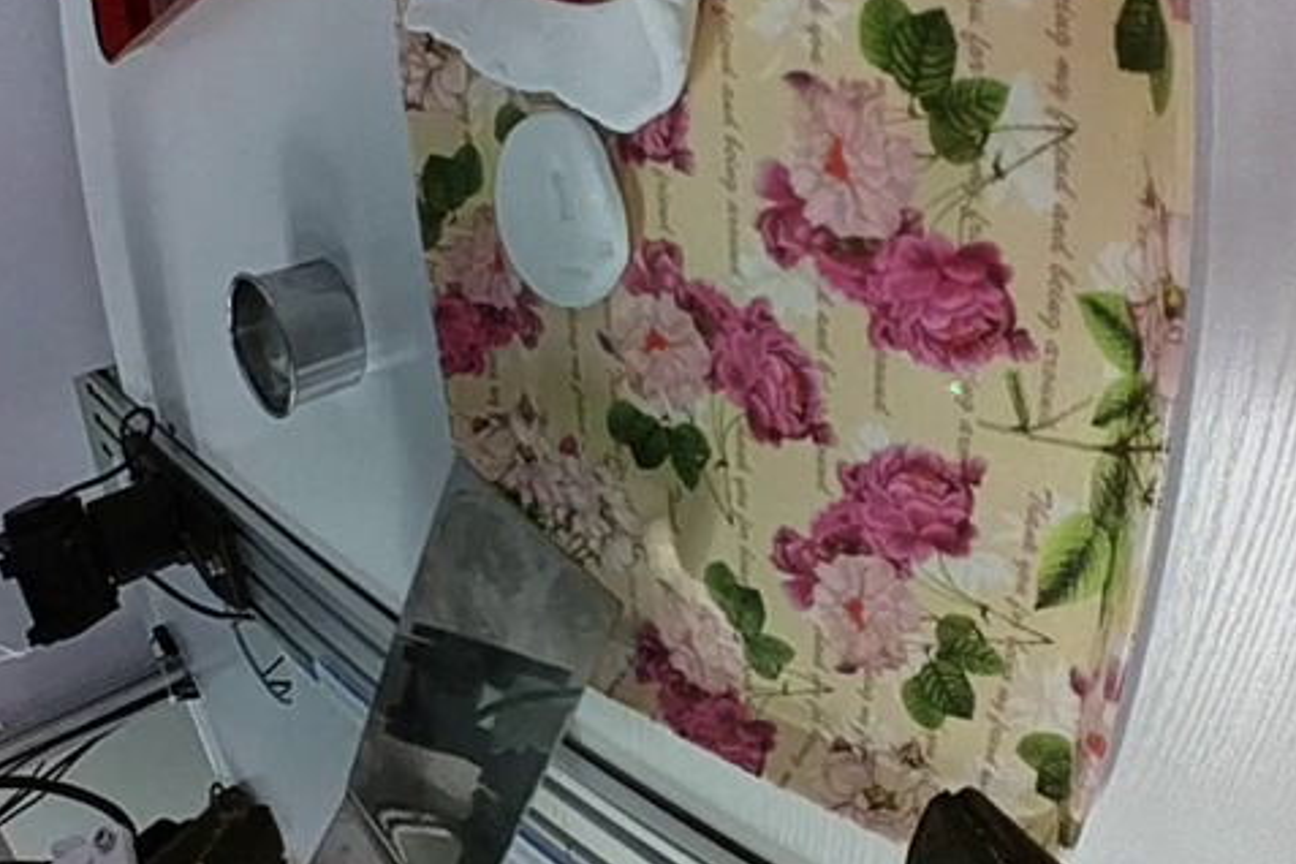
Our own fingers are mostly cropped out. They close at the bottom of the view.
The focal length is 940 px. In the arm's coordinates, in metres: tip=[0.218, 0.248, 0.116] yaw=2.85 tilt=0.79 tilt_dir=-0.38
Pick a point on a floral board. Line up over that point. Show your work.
Floral board: pixel (851, 441)
Spot straight below the gripper: (1041, 467)
Gap right in the picture ≈ -0.044 m
Gap up in the picture ≈ -0.009 m (as if seen from straight overhead; perspective puts the point's pixel above the landing spot)
Picture right, in the arm's axes = (cos(yaw), sin(yaw)) = (cos(2.85), sin(2.85)) = (-0.958, 0.287)
Picture up, in the arm's axes = (-sin(yaw), cos(yaw)) = (-0.287, -0.958)
Move = gap right * picture right + gap up * picture up = -0.044 * (-0.958, 0.287) + (-0.009) * (-0.287, -0.958) = (0.045, -0.004) m
Goal = tip + move = (0.218, 0.248) + (0.045, -0.004) = (0.263, 0.244) m
Length of the move = sqrt(0.045^2 + (-0.004)^2) = 0.045 m
Lined up to begin with (within 0.02 m)? 0.045 >= 0.02, so no
